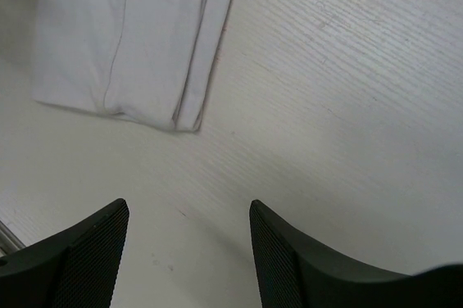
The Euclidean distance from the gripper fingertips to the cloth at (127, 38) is 182 millimeters.
